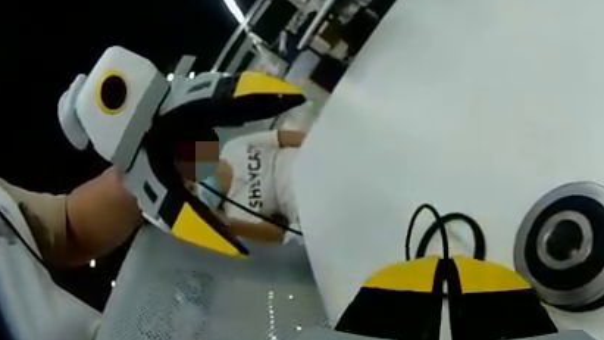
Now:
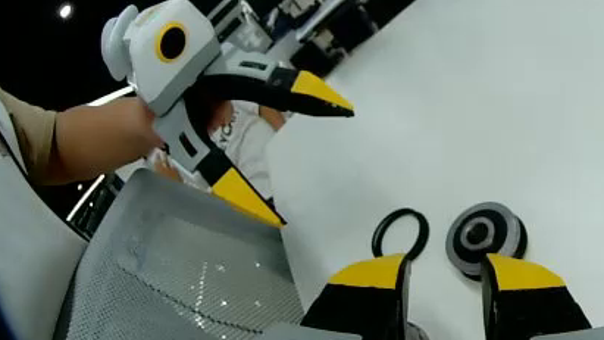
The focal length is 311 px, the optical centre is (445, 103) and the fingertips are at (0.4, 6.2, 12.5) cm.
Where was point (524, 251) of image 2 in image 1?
out of view
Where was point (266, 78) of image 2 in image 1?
[212, 94]
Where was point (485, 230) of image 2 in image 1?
[577, 232]
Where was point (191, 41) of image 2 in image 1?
[132, 84]
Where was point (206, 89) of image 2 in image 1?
[165, 129]
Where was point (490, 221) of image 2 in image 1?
[581, 216]
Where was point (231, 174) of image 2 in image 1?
[185, 211]
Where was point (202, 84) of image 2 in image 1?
[159, 125]
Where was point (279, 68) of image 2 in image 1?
[223, 78]
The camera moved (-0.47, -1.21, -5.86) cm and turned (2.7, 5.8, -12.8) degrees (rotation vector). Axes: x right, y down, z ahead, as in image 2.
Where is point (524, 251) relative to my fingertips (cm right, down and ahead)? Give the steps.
Match in image 1: out of view, so can't triangulate
Depth ≈ 15.0 cm
Right of the camera ≈ 4.2 cm
Down from the camera ≈ 8.0 cm
Offset = (right, down, depth) - fingertips = (4.2, 8.0, 15.0) - (0.4, 6.2, 12.5) = (3.8, 1.8, 2.5) cm
Would closing now pinch that exact spot? no
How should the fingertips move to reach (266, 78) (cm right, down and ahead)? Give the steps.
Match in image 1: (212, 94)
Lens distortion: too large to triangulate
Depth ≈ 20.0 cm
Right of the camera ≈ -13.1 cm
Down from the camera ≈ -1.8 cm
Offset = (right, down, depth) - fingertips = (-13.1, -1.8, 20.0) - (0.4, 6.2, 12.5) = (-13.5, -8.0, 7.5) cm
Would closing now pinch that exact spot? no
